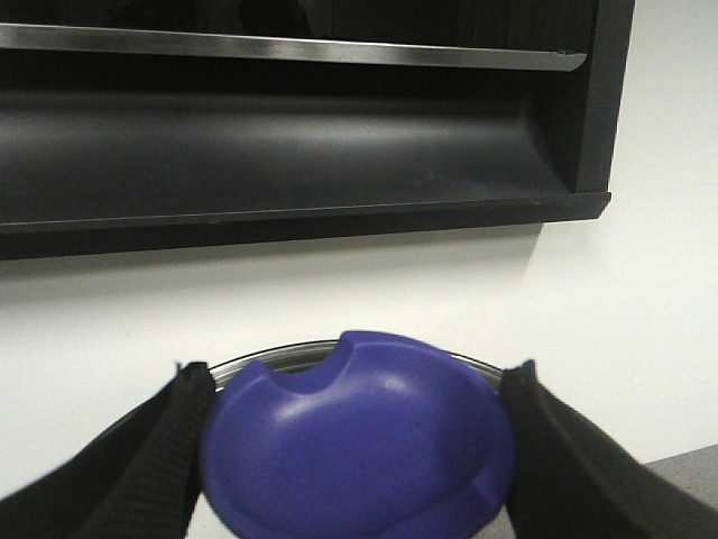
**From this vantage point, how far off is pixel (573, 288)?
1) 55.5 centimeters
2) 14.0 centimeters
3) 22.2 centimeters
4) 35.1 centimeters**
1) 55.5 centimeters

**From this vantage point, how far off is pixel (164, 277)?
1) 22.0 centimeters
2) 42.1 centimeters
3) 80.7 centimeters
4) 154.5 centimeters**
2) 42.1 centimeters

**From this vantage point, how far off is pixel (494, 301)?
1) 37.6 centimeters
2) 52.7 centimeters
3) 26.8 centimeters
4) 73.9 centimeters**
2) 52.7 centimeters

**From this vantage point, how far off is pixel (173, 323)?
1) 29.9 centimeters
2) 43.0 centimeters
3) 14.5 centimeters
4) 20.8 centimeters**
2) 43.0 centimeters

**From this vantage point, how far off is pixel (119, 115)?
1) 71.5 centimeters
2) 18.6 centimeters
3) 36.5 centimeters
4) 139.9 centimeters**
3) 36.5 centimeters

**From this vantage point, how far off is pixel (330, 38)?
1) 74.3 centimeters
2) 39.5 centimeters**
2) 39.5 centimeters

